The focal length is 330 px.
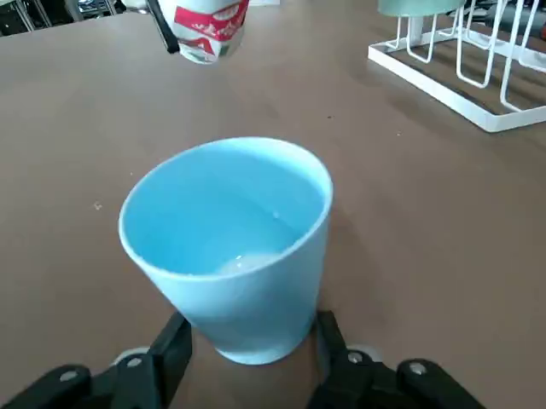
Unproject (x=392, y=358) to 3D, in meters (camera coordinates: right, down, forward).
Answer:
(0.053, 0.069, 0.148)

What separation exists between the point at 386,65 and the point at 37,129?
1.394 feet

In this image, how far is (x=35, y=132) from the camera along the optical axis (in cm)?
38.7

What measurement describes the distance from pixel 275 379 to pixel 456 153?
8.43 inches

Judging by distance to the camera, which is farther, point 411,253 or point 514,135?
point 514,135

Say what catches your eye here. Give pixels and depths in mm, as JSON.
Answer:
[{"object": "cup", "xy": [231, 247], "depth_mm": 175}]

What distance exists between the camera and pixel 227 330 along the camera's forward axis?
0.390 ft

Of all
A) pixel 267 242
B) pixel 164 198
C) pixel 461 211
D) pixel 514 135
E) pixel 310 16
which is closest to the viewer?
pixel 164 198

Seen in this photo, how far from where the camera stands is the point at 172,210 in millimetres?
142

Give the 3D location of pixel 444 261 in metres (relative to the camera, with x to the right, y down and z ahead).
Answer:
(0.095, 0.031, 0.183)

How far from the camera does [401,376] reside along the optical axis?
0.10m

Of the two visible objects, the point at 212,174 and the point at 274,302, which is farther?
the point at 212,174

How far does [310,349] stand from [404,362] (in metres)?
0.06

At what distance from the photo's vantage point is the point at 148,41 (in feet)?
2.14

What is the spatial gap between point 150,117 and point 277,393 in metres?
0.33

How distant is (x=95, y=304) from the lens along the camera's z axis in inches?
7.48

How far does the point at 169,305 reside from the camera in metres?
0.18

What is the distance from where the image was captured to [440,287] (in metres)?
0.17
